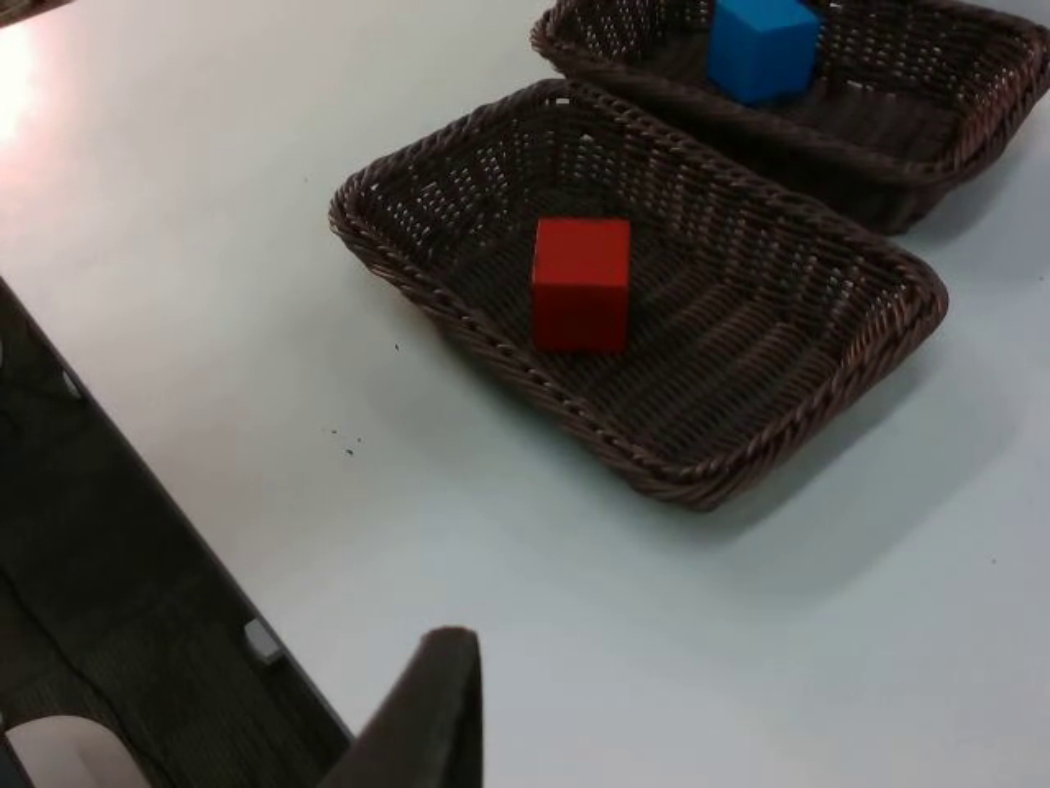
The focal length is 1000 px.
- the red cube at (581,266) len: 6.8 cm.
- the red cube at (581,266) width (real): 4.7 cm.
- the blue cube at (763,40) distance from the red cube at (581,266): 24.1 cm.
- the red cube at (581,266) distance to camera: 49.7 cm.
